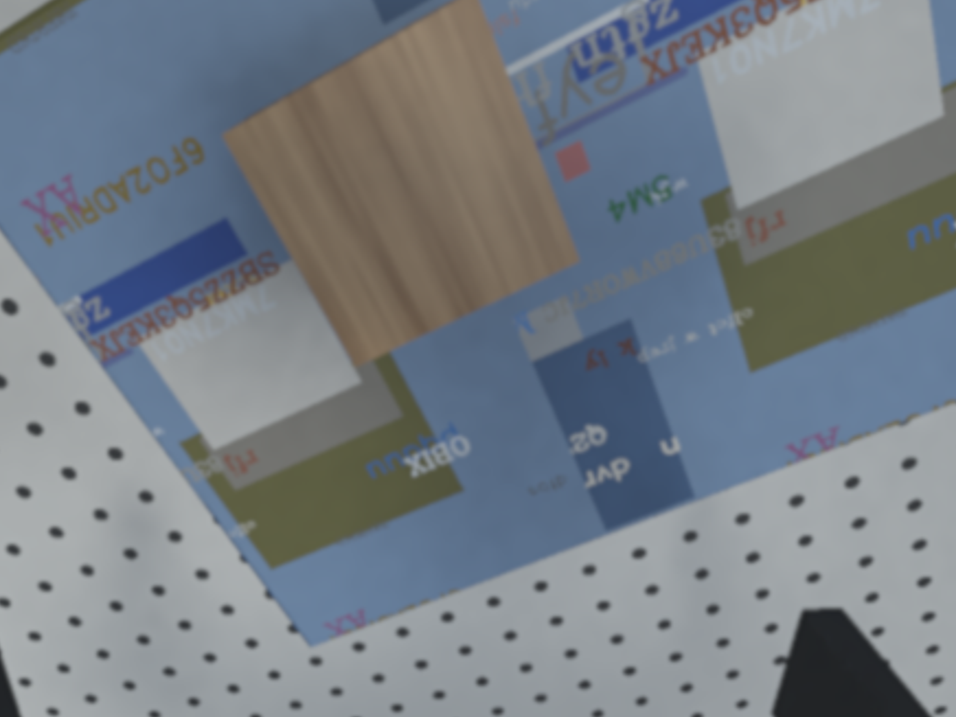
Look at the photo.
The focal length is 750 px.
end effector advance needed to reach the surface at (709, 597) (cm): 5
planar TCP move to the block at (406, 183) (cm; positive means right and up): [+0, +5]
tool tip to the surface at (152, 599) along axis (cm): 5
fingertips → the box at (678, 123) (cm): 7
